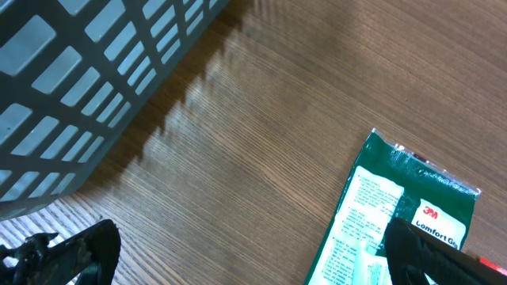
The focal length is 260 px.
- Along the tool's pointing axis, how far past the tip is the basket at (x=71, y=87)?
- 7.7 centimeters.
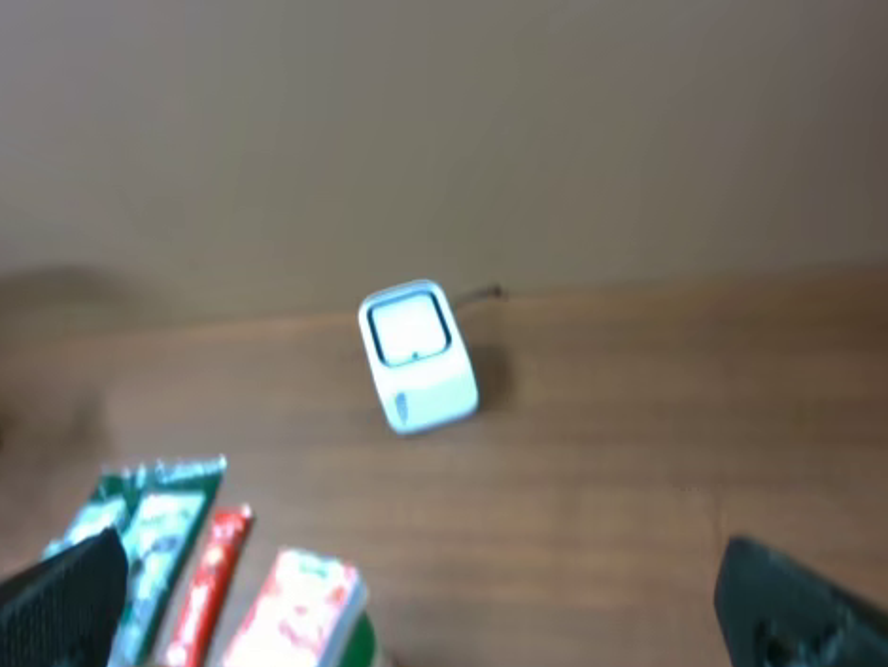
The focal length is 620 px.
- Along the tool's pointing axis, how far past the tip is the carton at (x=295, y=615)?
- 17.1 centimeters.
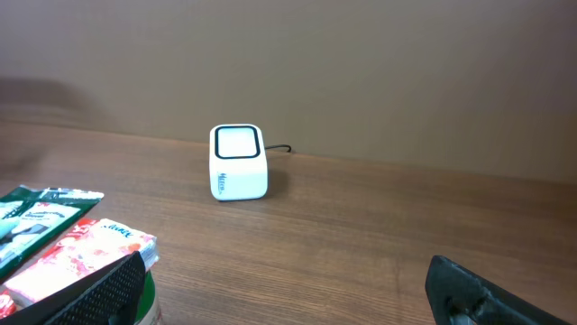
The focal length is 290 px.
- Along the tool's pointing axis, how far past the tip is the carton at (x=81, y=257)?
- 7.9 centimeters.
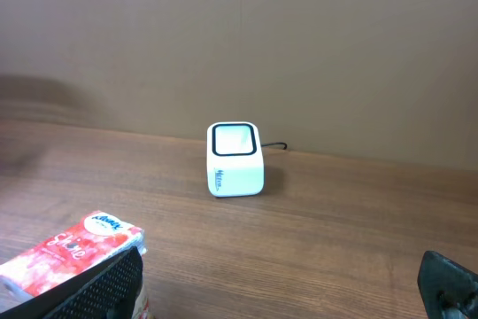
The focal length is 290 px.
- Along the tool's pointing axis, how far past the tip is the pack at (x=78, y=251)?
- 7.9 centimeters.
